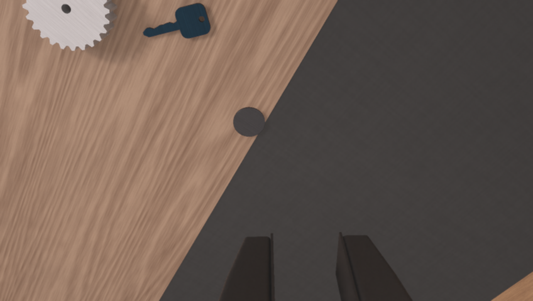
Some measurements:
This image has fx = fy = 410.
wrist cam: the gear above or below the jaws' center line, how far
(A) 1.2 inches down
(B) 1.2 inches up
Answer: (B) 1.2 inches up
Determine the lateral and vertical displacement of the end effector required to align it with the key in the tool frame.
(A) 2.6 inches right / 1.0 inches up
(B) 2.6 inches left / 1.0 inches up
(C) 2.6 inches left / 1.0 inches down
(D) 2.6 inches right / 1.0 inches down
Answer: (B) 2.6 inches left / 1.0 inches up
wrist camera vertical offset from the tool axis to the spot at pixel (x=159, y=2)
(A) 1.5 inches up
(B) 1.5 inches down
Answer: (A) 1.5 inches up
